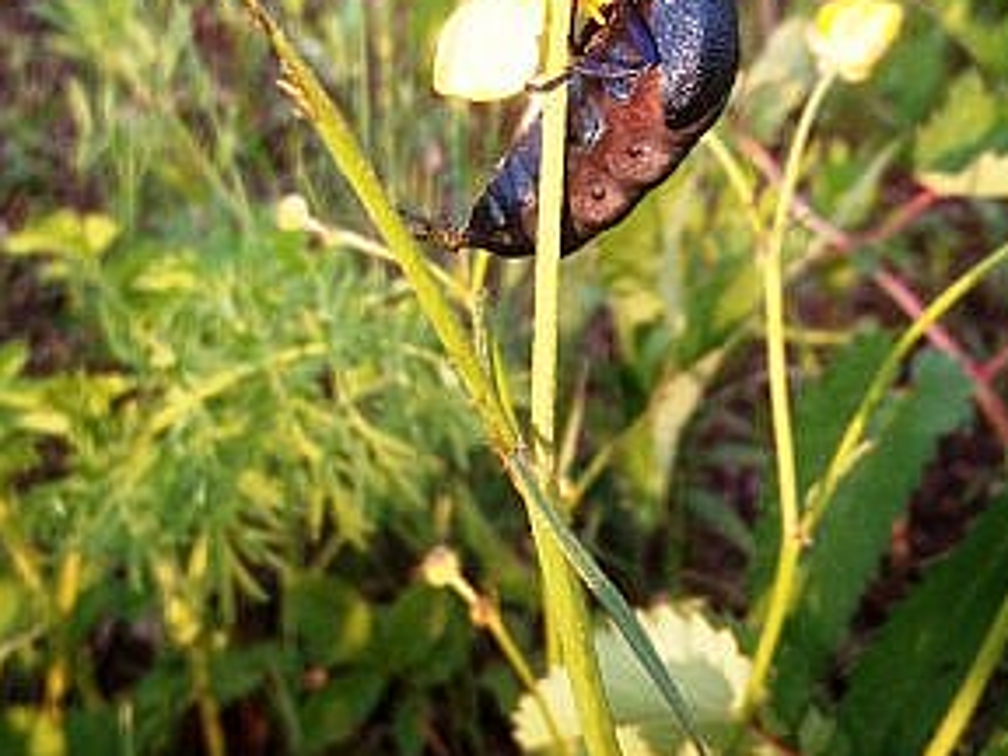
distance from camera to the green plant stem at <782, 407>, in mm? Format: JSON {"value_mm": 178}
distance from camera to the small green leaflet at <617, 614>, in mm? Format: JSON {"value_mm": 137}
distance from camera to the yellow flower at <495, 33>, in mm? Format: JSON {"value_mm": 143}
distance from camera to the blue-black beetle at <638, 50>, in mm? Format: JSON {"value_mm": 152}
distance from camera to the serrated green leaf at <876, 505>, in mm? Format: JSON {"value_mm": 223}
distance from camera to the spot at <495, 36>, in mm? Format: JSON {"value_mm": 143}
